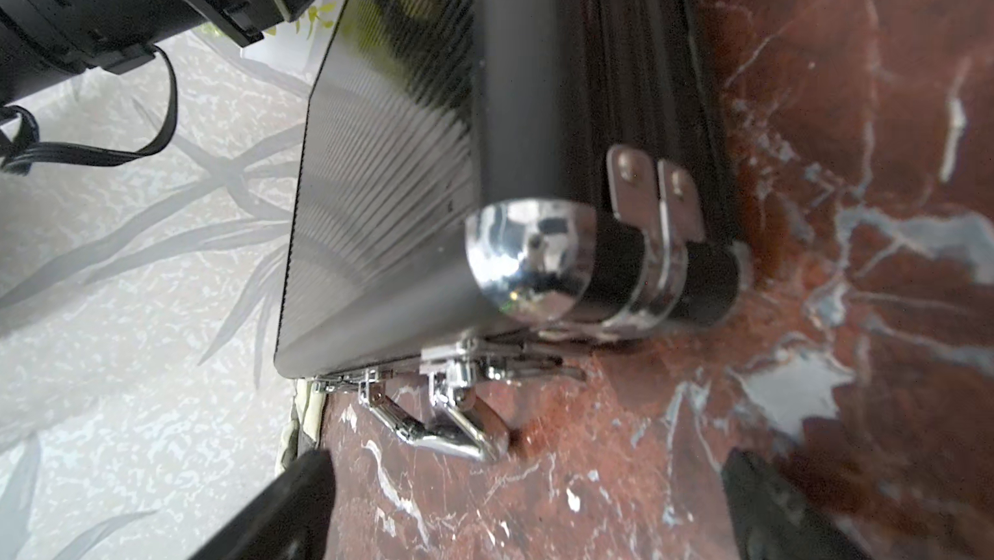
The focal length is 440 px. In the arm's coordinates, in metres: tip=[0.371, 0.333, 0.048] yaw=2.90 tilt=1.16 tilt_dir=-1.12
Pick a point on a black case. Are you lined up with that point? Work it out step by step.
Black case: at (514, 202)
Going straight down, the gripper lands at: (652, 453)
Gap right in the image ≈ 0.034 m (measured in the arm's xy plane; from this camera angle, the point appears left of the landing spot)
Gap up in the image ≈ 0.042 m
Image right, in the arm's axes = (cos(yaw), sin(yaw)) = (cos(2.90), sin(2.90)) = (-0.971, 0.239)
Image up, in the arm's axes = (-sin(yaw), cos(yaw)) = (-0.239, -0.971)
Move = gap right × image right + gap up × image up = 0.034 × (-0.971, 0.239) + 0.042 × (-0.239, -0.971) = (-0.043, -0.033) m
New position = tip + move = (0.371, 0.333) + (-0.043, -0.033) = (0.328, 0.300) m
Distance to move = √((-0.043)² + (-0.033)²) = 0.054 m
Lined up (within 0.02 m)? 0.054 ≥ 0.02, so no
